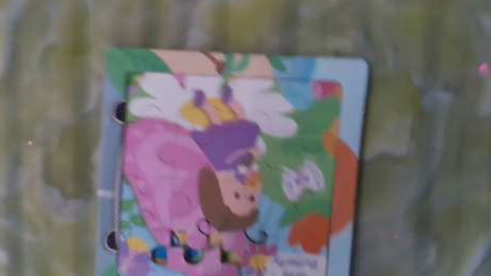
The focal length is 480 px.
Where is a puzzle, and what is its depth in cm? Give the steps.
Position in the image: (231, 192)
Endpoints: (108, 171), (355, 186)
Size in pixels = √((355 − 108)² + (186 − 171)²) = 247 px
Actual size ≈ 14.3 cm
Distance = focal length × actual size ÷ size in pixels = 480 × 14.3 ÷ 247 = 27.8 cm
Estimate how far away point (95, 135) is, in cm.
28.1
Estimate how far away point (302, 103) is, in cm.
27.2
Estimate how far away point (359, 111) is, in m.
0.27
